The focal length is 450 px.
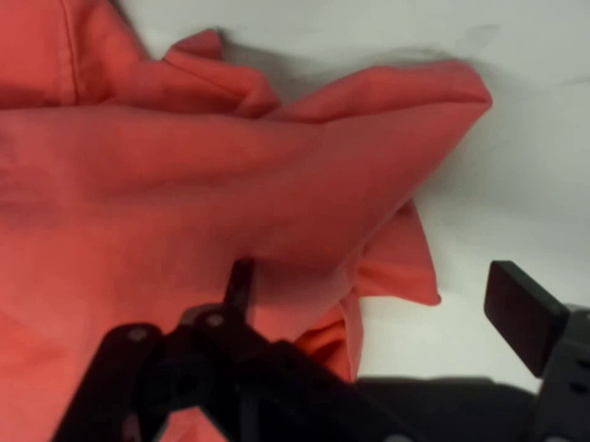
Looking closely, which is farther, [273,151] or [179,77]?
[179,77]

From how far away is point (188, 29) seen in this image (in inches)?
8.42

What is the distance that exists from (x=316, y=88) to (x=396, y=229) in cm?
7.4

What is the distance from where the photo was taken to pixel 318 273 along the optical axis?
16.8 cm

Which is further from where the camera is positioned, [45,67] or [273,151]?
[45,67]

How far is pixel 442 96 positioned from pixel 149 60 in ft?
0.433

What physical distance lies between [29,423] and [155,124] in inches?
6.02

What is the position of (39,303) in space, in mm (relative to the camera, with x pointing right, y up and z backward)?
(-102, -33, -176)

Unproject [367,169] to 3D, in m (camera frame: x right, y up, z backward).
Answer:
(0.027, 0.019, -0.168)

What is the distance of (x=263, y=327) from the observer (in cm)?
16.0

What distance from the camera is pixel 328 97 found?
0.616 ft

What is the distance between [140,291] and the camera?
169 mm

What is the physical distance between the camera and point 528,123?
19.8cm

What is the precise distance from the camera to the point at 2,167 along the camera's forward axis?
18.3cm

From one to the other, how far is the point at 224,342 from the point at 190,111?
5.09 inches

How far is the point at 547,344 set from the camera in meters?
0.128

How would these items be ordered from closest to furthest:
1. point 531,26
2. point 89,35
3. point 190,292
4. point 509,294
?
point 509,294 < point 190,292 < point 531,26 < point 89,35

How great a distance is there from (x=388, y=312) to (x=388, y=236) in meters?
0.048

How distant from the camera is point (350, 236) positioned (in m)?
0.169

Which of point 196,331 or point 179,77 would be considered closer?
point 196,331

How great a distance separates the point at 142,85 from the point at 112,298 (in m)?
0.099

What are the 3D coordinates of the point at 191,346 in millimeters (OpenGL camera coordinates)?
(-26, -32, -112)

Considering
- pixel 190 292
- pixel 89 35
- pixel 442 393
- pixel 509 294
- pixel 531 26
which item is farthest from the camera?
pixel 89 35
